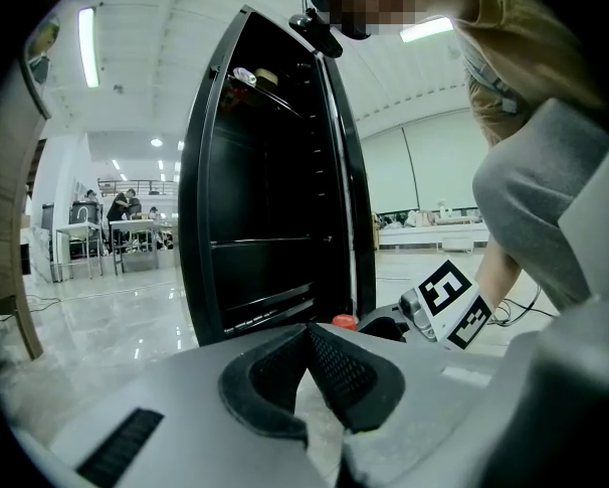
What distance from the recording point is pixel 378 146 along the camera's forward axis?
3.004m

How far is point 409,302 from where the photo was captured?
151 mm

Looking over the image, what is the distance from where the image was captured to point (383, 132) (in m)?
2.843

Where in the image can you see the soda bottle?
(343,322)

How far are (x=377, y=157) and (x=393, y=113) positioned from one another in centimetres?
107.4

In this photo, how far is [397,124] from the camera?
244.3cm

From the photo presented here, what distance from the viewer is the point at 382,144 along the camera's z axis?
9.619 ft

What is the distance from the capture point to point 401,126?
2.544 m

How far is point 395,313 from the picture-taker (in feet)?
0.585

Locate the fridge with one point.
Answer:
[269,188]

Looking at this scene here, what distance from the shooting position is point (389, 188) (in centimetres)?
303.4

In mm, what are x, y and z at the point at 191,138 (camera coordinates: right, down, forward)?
(-148, -138, 148)

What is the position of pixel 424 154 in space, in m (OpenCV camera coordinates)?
(2.471, -1.867, 2.372)
